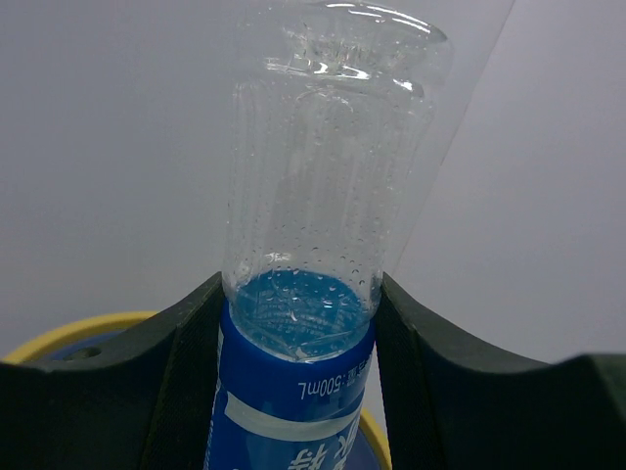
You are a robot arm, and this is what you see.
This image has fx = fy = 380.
closer one? point [451, 439] / point [79, 244] Answer: point [451, 439]
From the camera's point of view, is point [61, 218] or point [441, 453] farther away? Answer: point [61, 218]
From the camera's viewpoint, is point [8, 144] closer in than point [474, 186]? (Y/N) Answer: Y
is the camera less than 10 centimetres away from point [171, 41]
(Y/N) Answer: N
